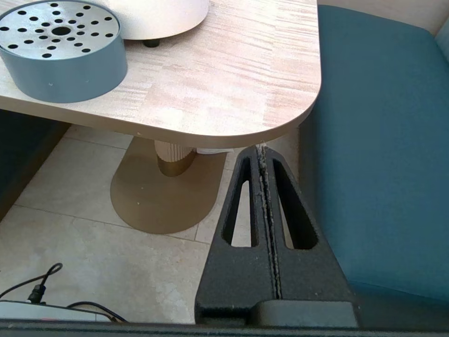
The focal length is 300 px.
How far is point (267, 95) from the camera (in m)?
0.336
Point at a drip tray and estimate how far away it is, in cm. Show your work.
Pixel: (59, 52)
Opposite edges: (4, 61), (122, 39)
Apparent size = sqrt((122 - 4)**2 + (61 - 39)**2) = 120 px
Actual size ~ 10.7 cm
Distance from the camera = focal length * actual size / apparent size = 300 * 10.7 / 120 = 26.8 cm
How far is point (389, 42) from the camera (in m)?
1.074
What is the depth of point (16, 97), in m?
0.291
